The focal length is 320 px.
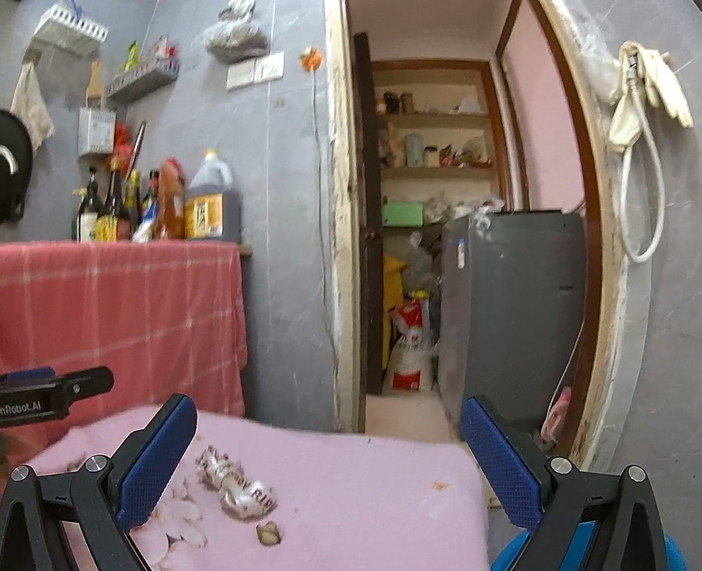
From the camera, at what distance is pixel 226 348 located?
632 millimetres

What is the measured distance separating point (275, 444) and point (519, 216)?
103.8cm

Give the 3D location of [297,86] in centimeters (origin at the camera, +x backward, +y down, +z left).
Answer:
(-70.3, -52.2, 12.7)

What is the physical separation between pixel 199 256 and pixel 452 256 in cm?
99.7

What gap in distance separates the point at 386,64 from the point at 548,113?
1185mm

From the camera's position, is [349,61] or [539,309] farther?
[539,309]

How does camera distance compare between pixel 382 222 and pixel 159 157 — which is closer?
pixel 159 157

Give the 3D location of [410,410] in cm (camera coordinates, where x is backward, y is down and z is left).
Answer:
(-139.0, 57.6, -28.7)

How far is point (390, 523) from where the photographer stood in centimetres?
19.5

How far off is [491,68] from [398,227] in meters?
1.38

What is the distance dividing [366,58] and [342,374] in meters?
1.68

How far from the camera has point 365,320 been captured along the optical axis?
2.778ft

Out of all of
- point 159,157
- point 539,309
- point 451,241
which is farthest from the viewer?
point 451,241

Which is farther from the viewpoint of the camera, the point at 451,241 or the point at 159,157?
the point at 451,241

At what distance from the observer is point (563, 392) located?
3.104ft

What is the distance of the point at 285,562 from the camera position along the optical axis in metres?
0.15

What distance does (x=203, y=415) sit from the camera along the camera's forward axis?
1.212ft

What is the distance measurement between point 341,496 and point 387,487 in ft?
0.14

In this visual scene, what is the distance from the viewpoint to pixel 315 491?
0.24 m

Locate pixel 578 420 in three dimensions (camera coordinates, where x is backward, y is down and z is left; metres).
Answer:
(-0.695, 0.378, -0.685)

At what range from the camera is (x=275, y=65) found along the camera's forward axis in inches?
27.54

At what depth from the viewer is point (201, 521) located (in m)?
0.18

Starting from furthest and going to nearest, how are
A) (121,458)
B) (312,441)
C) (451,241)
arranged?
(451,241)
(312,441)
(121,458)
